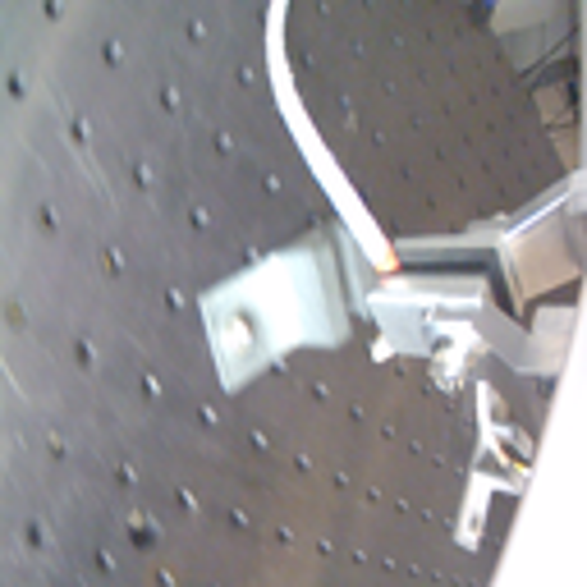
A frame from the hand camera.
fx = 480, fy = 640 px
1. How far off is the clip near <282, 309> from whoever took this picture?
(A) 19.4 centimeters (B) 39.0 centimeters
A
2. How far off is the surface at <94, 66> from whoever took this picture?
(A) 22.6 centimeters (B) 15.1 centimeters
B
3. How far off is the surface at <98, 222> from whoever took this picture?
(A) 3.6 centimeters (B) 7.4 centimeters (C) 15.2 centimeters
C
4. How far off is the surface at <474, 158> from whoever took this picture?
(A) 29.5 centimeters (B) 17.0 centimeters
A
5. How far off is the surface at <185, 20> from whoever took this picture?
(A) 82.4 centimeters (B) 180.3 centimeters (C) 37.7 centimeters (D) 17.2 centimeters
D
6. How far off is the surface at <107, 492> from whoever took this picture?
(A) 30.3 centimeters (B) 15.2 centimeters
B
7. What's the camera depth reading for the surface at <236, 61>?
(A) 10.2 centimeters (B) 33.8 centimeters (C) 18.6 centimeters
C
